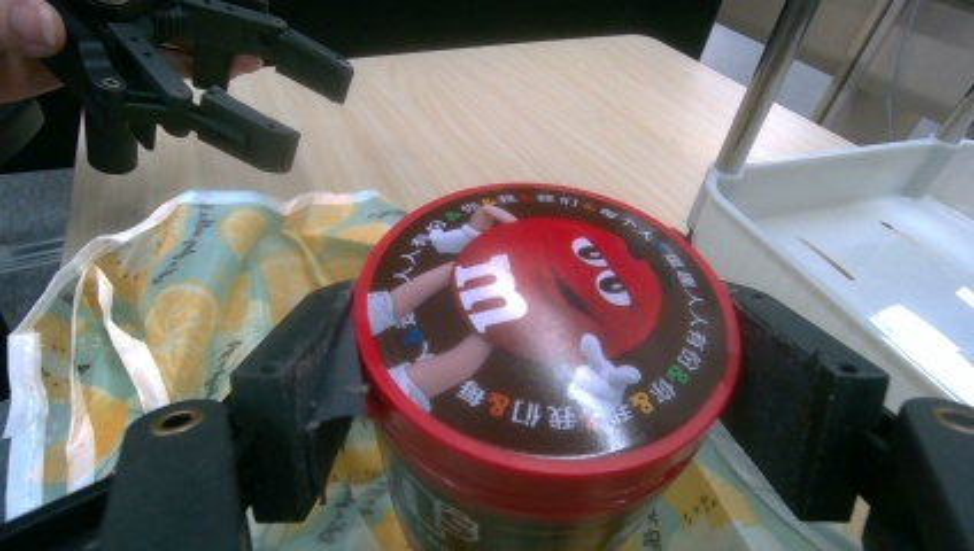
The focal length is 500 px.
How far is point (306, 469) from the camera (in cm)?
6.9
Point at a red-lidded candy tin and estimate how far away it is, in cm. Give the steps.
Position in the image: (545, 327)
Edges: (366, 367), (736, 367)
Apparent span = 736 - 366 = 370 px
Physical span: about 5.5 cm
Distance = focal length * physical span / apparent span = 500 * 5.5 / 370 = 7.4 cm
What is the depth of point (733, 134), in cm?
22.8
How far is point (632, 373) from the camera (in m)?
0.073
